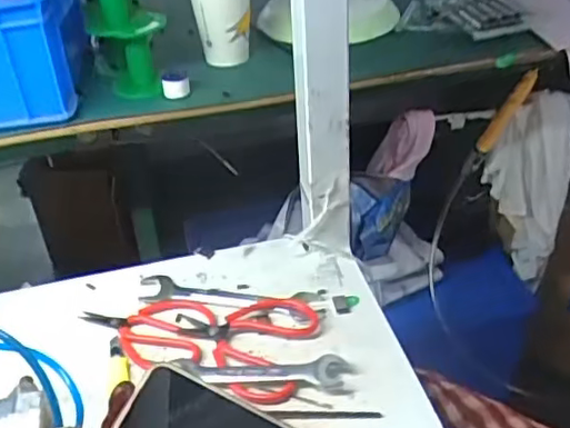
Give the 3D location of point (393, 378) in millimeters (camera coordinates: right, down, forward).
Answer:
(90, 136, 559)

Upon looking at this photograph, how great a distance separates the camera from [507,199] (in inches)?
40.68

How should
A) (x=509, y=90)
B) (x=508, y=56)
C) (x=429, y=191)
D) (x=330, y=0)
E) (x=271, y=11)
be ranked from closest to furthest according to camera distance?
(x=330, y=0), (x=508, y=56), (x=271, y=11), (x=509, y=90), (x=429, y=191)

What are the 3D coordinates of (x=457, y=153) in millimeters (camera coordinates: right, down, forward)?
(262, -92, 1019)

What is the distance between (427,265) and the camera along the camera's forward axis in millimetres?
1112

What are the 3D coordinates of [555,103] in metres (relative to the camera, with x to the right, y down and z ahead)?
(0.396, -0.162, 0.986)

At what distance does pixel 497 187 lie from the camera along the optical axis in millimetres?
1074

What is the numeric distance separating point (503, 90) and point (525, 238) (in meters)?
0.266

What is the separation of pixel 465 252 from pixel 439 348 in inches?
7.17

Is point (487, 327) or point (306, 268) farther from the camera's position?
point (487, 327)

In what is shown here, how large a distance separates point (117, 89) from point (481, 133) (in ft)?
1.860

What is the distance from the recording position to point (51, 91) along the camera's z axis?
0.625 m

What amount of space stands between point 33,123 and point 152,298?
0.204m

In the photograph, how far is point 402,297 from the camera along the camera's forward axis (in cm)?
109.1

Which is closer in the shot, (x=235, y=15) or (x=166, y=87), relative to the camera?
(x=166, y=87)

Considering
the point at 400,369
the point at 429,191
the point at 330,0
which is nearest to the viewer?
the point at 400,369

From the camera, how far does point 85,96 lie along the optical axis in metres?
0.685

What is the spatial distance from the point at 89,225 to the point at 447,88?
3.603 ft

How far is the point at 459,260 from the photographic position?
1.166 meters

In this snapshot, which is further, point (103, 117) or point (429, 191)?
point (429, 191)

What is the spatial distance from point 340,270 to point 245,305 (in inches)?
4.19

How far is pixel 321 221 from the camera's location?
25.74 inches

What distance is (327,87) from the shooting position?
74.6 cm
